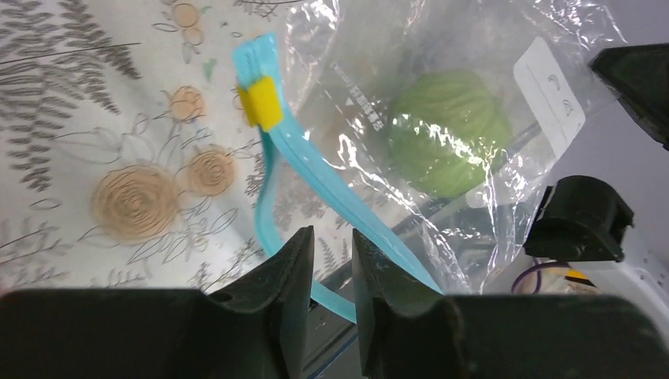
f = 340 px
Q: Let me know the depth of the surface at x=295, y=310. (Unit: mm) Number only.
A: 86
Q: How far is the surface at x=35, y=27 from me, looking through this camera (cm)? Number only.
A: 13.5
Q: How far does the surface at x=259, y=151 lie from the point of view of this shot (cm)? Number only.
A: 21.4
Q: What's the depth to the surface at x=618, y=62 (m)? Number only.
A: 0.197
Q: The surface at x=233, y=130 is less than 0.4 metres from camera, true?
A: Yes.
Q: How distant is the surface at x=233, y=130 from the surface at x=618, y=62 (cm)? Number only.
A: 23.0
